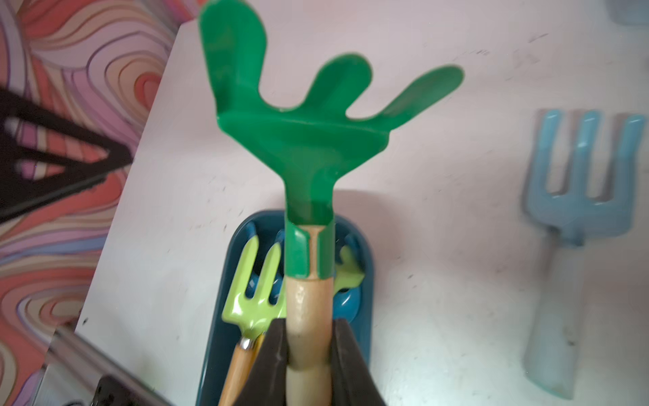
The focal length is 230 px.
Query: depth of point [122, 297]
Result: Estimated at 0.405 metres.
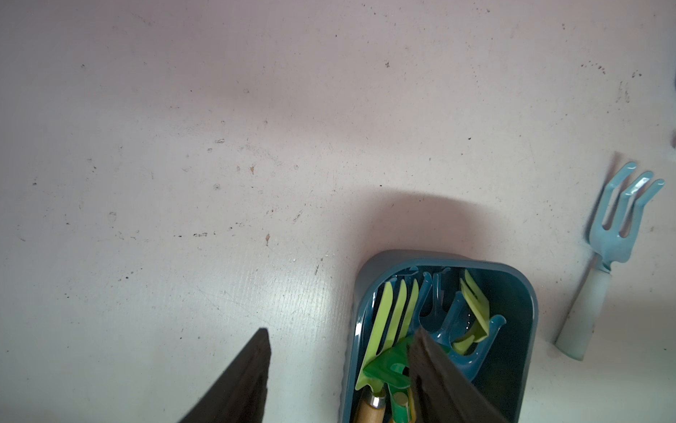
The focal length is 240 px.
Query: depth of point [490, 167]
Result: Estimated at 0.258 metres.
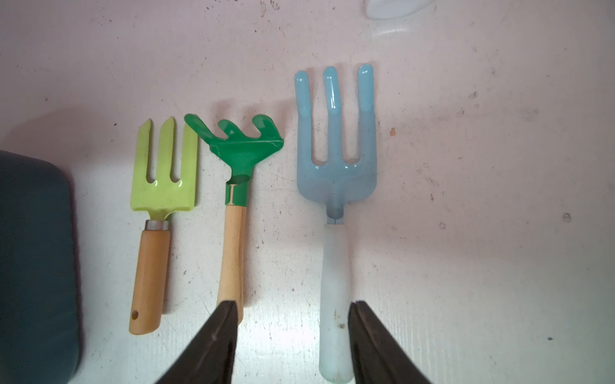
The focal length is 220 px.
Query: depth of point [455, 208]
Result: Estimated at 0.164 metres.
